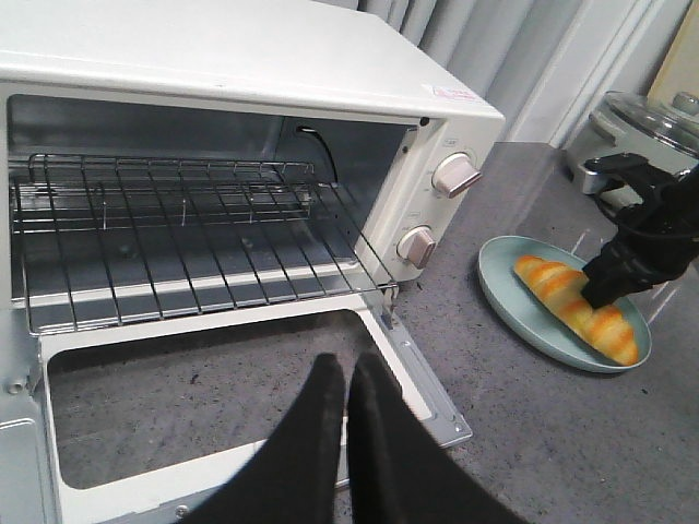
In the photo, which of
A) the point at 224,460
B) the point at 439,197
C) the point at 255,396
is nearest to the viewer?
the point at 224,460

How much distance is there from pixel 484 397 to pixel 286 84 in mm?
296

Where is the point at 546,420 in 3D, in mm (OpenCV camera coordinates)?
(163, 152, 447)

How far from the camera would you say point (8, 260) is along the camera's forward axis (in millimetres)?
299

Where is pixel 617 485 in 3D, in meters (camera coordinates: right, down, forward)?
(0.206, 0.191, 0.417)

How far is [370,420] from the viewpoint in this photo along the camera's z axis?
0.272 feet

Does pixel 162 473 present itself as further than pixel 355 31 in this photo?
No

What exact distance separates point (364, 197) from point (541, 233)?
319mm

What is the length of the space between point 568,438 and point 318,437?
42.8cm

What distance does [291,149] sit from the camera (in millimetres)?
564

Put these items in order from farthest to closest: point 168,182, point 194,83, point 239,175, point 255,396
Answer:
point 239,175, point 168,182, point 255,396, point 194,83

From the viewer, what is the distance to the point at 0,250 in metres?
0.293

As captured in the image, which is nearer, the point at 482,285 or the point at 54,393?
the point at 54,393

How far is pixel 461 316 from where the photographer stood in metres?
0.518

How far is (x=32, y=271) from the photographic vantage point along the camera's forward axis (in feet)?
1.172

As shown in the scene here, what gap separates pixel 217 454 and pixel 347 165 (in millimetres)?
294

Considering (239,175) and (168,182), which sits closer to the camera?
(168,182)

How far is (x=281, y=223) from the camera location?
1.733ft

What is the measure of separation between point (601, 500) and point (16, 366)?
15.90 inches

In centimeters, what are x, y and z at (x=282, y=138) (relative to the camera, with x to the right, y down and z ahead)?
(-7.2, -10.5, 56.4)

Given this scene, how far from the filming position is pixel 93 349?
36.5 cm

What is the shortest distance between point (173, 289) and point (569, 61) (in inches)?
32.68

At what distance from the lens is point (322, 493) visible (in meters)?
0.064
